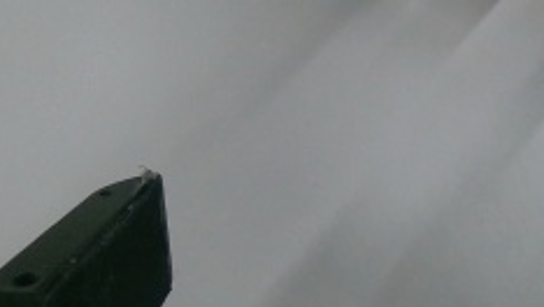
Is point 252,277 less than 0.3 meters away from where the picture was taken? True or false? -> True
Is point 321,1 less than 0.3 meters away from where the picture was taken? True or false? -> True
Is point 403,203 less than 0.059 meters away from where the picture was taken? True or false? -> False
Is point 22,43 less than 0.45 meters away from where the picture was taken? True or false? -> True
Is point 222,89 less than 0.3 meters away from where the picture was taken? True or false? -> True
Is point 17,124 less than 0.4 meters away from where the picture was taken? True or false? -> True
